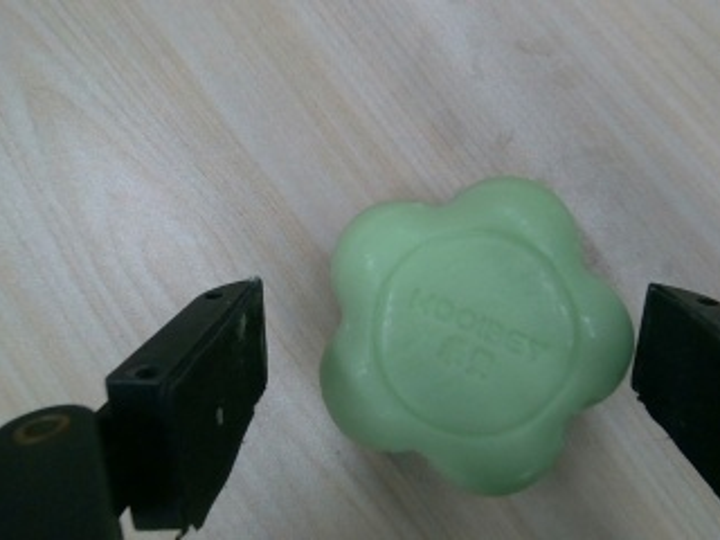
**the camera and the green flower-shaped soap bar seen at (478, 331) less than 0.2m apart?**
Yes

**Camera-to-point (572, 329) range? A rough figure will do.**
0.09m

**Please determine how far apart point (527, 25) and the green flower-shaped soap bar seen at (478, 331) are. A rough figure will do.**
0.09m

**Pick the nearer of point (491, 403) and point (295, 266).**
Point (491, 403)

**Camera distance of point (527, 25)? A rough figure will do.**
0.13m

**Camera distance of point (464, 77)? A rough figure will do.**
0.13m

